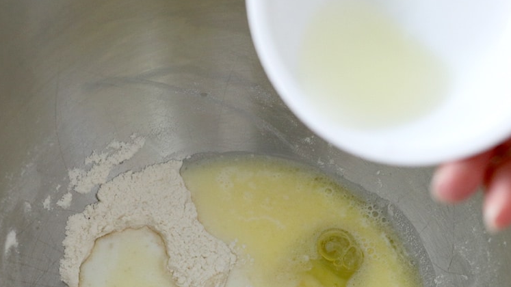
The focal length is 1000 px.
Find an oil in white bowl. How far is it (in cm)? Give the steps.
Location: (367, 67)
Opposite edges: (305, 33), (439, 103)
Apparent size = √((439 - 305)² + (103 - 33)²) = 151 px
Actual size ≈ 3.8 cm
Distance = focal length × actual size / apparent size = 1000 × 3.8 / 151 = 25.2 cm
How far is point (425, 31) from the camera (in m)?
0.252
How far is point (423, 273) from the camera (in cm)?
34.9
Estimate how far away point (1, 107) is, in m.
0.301
